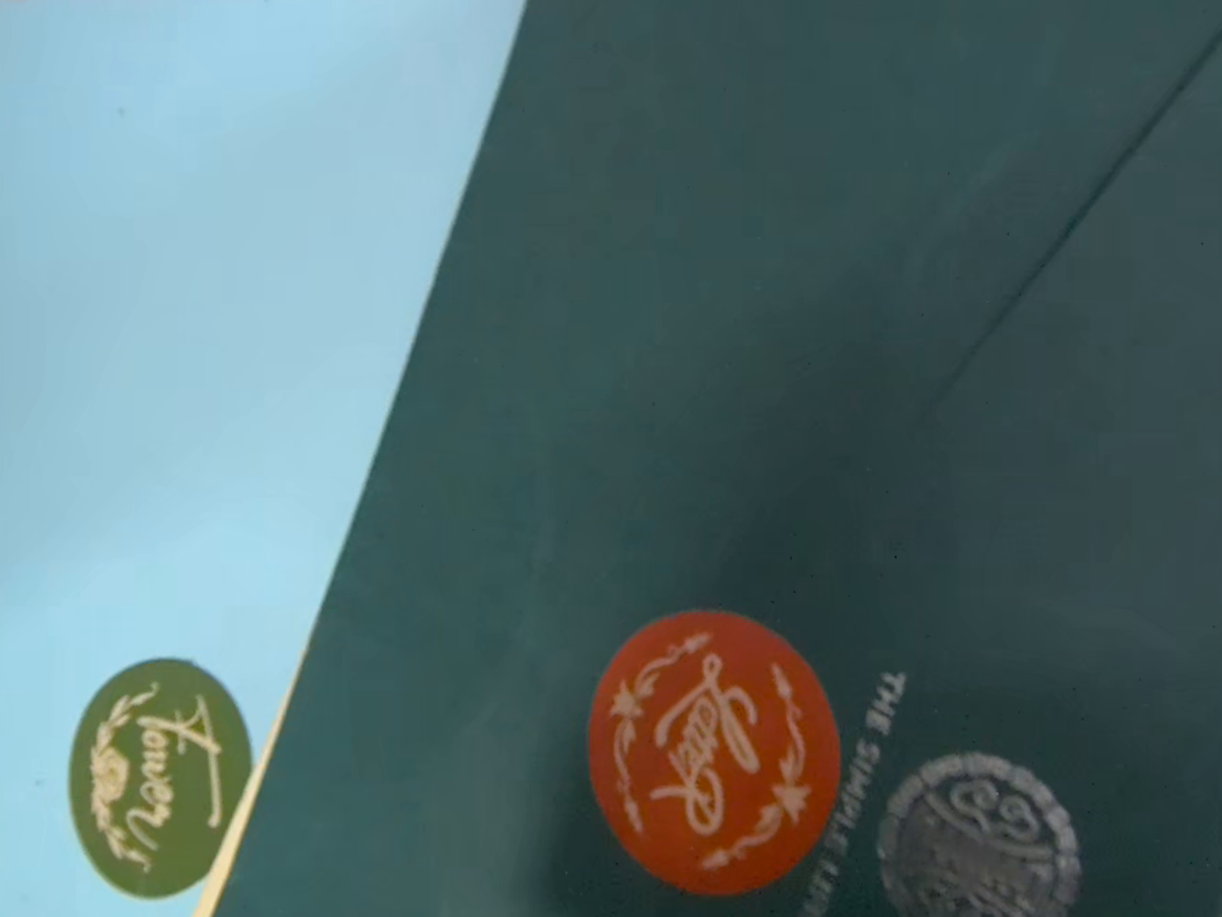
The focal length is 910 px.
### What's the z-distance of the green seal at x=159, y=776 from the camera? A rough figure will do. Answer in a sentence.
The depth of the green seal at x=159, y=776 is 13 cm.

### Teleop here, how wide is the orange seal at x=712, y=752 so I can set the jaws? A rough figure will do. Answer in a sentence.
The real width of the orange seal at x=712, y=752 is roughly 3 cm.

### depth from camera for the silver stamp at x=977, y=857
A rough figure will do. Answer in a sentence.
In camera coordinates, the silver stamp at x=977, y=857 has a depth of 10 cm.

### Give me the range from the camera to the orange seal at x=712, y=752. A rough figure will do. Answer in a sentence.
The orange seal at x=712, y=752 appears at a camera distance of 11 cm.

### Length of the straight line joining the silver stamp at x=977, y=857 and the green seal at x=159, y=776? A rough figure will do. Answer in a sentence.
Taking depth into account, the silver stamp at x=977, y=857 and the green seal at x=159, y=776 are 11 cm apart.

